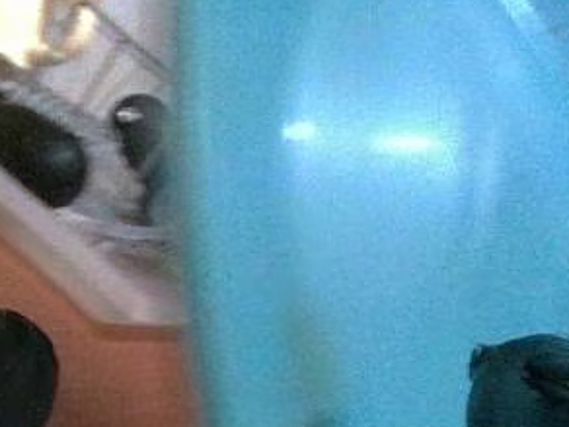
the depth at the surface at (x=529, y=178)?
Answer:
About 19.3 cm.
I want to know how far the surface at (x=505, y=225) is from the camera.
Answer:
About 18.0 cm.
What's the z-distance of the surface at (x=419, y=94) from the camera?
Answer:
About 16.2 cm.
